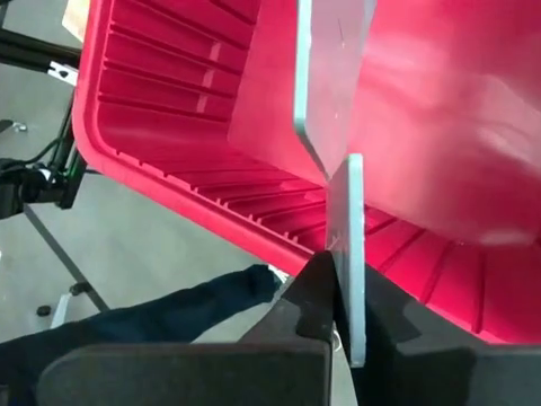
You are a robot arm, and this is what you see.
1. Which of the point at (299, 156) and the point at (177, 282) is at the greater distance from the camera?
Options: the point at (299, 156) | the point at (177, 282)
the point at (177, 282)
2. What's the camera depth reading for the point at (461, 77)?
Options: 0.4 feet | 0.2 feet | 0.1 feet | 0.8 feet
0.8 feet
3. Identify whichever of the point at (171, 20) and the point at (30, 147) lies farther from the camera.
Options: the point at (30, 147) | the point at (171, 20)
the point at (30, 147)
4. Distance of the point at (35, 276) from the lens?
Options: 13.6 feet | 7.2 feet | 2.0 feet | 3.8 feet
7.2 feet
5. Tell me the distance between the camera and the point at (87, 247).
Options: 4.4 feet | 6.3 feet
6.3 feet
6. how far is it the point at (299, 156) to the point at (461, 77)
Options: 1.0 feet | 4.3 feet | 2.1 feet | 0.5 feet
0.5 feet
